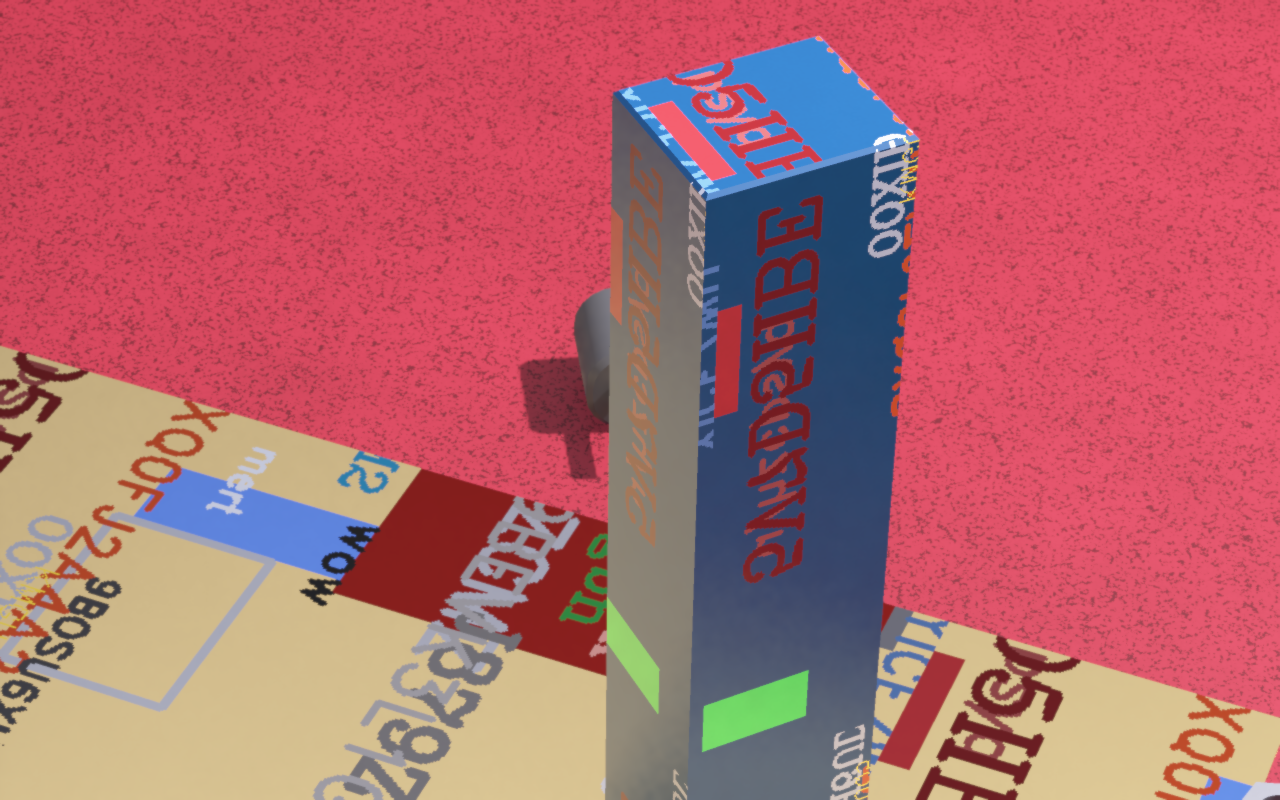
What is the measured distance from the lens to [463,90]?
3.196 ft

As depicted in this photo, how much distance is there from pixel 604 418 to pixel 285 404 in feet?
0.263

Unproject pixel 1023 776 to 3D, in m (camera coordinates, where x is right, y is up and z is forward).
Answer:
(0.085, -0.083, 0.770)

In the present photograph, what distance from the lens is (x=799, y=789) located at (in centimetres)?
69.9

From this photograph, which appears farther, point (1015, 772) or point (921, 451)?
point (921, 451)

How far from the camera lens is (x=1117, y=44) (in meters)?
0.996

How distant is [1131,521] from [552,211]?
0.187 metres

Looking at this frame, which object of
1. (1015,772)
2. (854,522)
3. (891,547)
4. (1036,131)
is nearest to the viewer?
(854,522)

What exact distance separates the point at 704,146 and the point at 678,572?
9.2 cm

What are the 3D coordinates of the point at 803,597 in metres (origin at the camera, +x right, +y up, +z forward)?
(0.031, -0.038, 0.665)

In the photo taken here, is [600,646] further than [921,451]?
No

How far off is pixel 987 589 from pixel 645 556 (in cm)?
17.1

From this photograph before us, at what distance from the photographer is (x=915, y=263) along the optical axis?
91.5 cm

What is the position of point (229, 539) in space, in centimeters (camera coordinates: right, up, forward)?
(-9.7, -3.3, 82.7)

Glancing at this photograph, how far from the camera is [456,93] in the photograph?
97.3 centimetres

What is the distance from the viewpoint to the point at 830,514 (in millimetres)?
654

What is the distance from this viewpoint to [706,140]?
604 mm

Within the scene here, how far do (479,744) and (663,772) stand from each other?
3.63 inches

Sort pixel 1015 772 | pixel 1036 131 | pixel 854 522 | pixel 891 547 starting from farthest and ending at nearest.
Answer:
pixel 1036 131, pixel 891 547, pixel 1015 772, pixel 854 522

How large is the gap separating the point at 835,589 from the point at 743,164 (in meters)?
0.105

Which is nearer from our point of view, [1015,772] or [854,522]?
[854,522]

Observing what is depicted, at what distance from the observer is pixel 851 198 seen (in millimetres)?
608

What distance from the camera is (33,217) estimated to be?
92.5 centimetres
